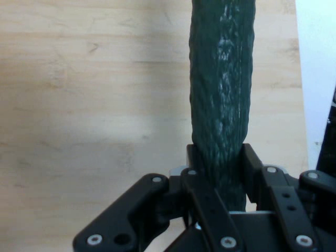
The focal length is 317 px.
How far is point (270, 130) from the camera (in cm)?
29.0
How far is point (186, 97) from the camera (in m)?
0.283
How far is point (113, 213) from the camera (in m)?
0.117
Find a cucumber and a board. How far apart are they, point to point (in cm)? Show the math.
Cucumber: at (223, 100), depth ≈ 17.1 cm
Board: at (89, 105), depth ≈ 27.1 cm
Offset in the image plane ≈ 9.7 cm
Depth offset = 27.1 − 17.1 = 10.0 cm
Total distance = √(offset in the image plane² + depth offset²) = √(9.7² + 10.0²) = 13.9 cm
